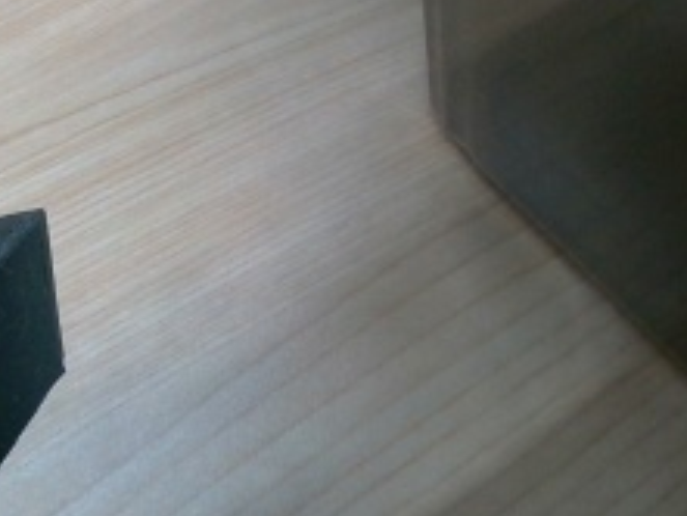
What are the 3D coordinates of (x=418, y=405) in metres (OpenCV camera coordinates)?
(0.015, 0.030, 0.143)

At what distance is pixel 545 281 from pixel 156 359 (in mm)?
89

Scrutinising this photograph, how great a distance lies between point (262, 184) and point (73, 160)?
5.4 cm

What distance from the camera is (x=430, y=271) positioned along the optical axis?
6.19 inches

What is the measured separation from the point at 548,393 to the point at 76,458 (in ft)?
0.324

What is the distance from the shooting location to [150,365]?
150mm

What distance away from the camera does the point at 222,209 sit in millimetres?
169

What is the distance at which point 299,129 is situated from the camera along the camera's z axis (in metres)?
0.180

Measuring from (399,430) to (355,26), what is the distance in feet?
0.391

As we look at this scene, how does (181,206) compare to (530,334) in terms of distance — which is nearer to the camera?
(530,334)

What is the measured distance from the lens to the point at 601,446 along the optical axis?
5.40 inches

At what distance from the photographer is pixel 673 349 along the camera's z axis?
14.1 centimetres

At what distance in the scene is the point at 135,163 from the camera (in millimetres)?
177

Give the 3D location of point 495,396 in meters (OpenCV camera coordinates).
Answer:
(0.031, 0.028, 0.143)

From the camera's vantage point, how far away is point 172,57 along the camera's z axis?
0.643ft

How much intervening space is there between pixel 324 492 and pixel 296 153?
84mm

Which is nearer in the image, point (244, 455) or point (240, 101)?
point (244, 455)

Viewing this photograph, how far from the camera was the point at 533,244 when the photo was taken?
15.9 cm

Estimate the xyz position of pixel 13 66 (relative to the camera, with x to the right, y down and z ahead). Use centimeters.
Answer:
(-10.0, -5.8, 19.8)

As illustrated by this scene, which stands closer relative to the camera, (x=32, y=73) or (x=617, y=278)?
(x=617, y=278)

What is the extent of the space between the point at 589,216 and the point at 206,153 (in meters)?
0.096

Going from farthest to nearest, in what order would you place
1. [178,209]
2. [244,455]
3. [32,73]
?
[32,73] → [178,209] → [244,455]

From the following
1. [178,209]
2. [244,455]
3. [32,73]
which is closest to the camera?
[244,455]
